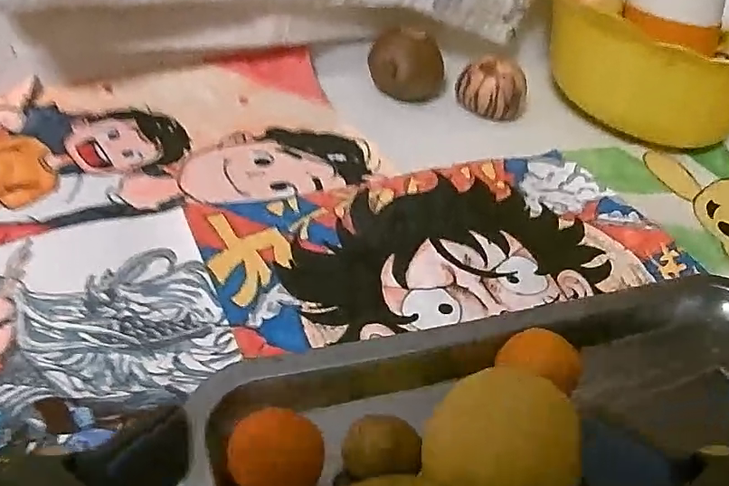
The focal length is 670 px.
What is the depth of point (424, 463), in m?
0.211
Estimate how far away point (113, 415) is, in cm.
23.7
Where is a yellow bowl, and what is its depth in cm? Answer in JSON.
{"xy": [662, 94], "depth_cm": 45.1}
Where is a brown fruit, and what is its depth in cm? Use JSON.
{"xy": [406, 65], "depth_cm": 47.3}
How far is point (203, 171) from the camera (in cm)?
38.7
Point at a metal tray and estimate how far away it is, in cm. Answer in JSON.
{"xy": [662, 347], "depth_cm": 31.5}
